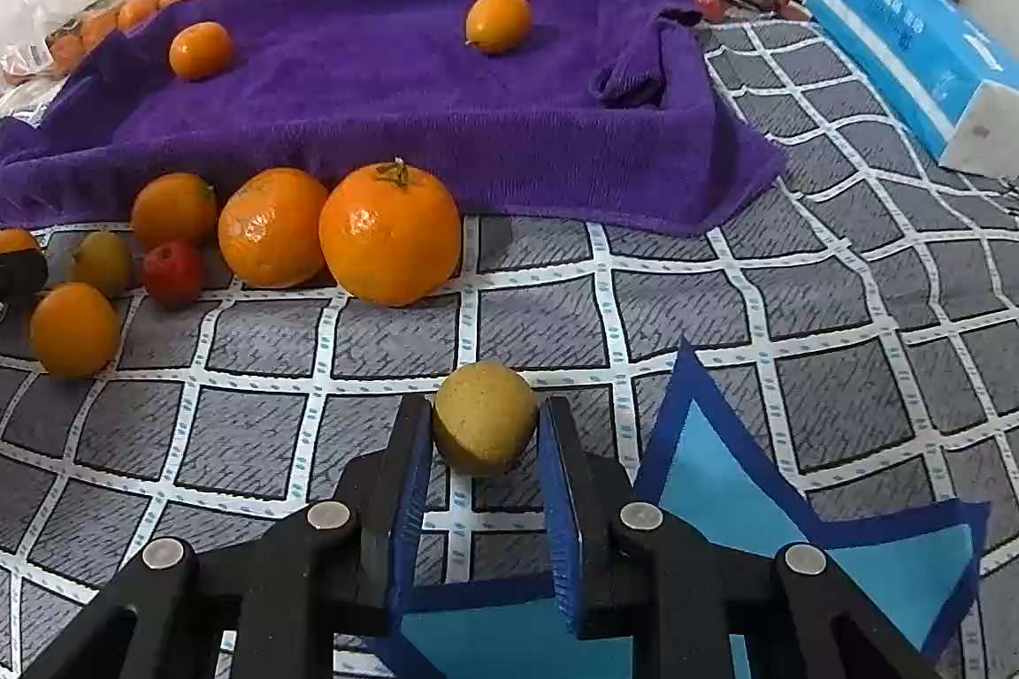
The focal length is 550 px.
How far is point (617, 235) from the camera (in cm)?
17.5
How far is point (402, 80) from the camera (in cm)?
25.6
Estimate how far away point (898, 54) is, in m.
0.20
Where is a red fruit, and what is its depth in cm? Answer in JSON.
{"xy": [172, 272], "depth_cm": 16.7}
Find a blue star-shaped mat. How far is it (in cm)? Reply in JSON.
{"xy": [717, 484], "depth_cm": 12.0}
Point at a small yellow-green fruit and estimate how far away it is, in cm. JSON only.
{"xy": [484, 418], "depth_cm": 11.1}
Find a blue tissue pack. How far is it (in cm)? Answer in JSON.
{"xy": [926, 63], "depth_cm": 18.3}
